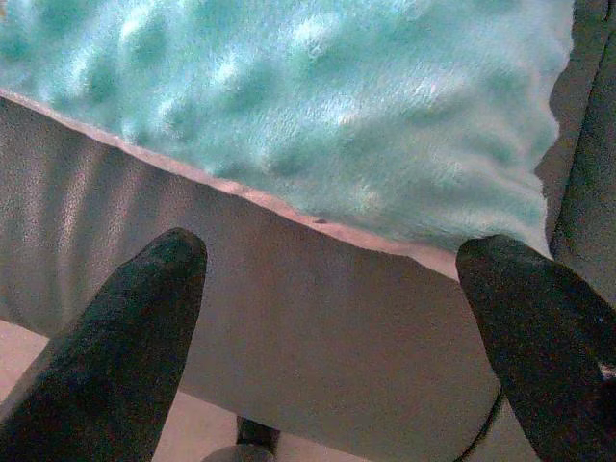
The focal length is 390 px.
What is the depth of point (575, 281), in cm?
6.9
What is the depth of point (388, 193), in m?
0.088
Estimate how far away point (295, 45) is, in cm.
8.1
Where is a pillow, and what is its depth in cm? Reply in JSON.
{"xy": [318, 107], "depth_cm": 8.3}
